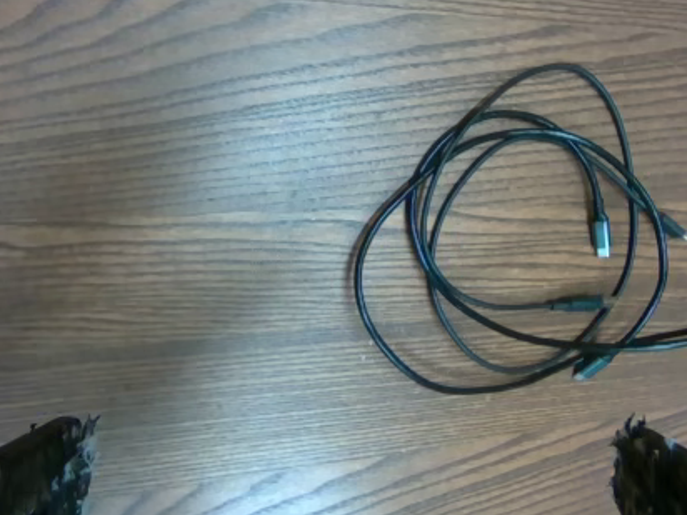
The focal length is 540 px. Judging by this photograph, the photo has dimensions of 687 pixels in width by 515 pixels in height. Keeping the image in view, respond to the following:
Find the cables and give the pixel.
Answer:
[557,304]

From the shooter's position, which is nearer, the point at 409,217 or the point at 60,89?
the point at 60,89

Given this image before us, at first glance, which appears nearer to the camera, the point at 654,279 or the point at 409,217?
the point at 409,217

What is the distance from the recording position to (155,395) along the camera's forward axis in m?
0.318

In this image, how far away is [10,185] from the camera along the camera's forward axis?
11.25 inches

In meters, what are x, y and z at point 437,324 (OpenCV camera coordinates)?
(0.062, 0.044, 0.357)

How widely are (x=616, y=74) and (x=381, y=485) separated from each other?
12.74 inches

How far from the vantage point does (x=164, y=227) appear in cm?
30.7

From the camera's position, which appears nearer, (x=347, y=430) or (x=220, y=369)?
(x=220, y=369)

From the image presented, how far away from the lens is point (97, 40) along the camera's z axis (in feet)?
0.943

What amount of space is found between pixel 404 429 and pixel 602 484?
0.580 feet

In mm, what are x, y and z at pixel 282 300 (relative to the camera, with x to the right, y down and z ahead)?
(-37, 26, 329)

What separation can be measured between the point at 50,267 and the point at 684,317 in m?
0.438

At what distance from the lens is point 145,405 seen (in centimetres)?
31.8

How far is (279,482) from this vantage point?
344 mm

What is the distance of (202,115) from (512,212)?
206mm

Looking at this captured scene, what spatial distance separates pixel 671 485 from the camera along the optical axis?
78 mm

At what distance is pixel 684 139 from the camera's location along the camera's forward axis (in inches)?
15.24
